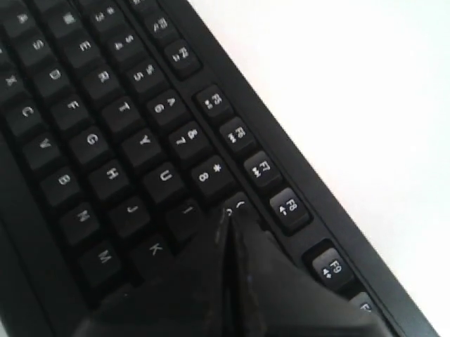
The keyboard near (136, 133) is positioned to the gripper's left.
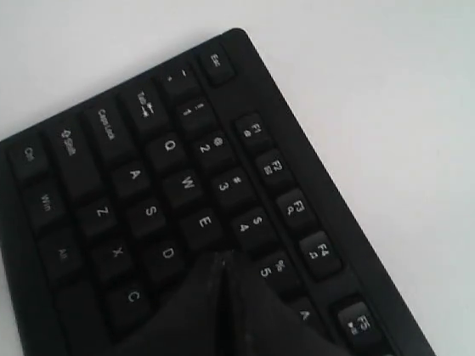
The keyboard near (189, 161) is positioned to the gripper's left.
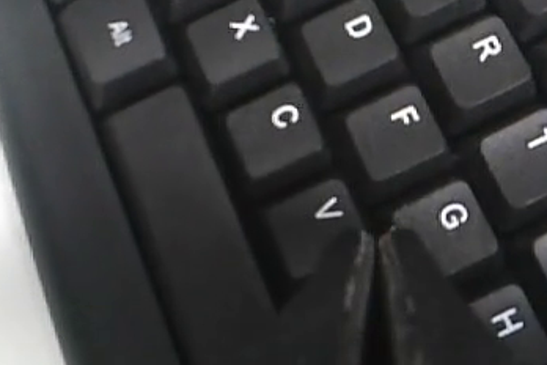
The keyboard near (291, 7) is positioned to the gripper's left.
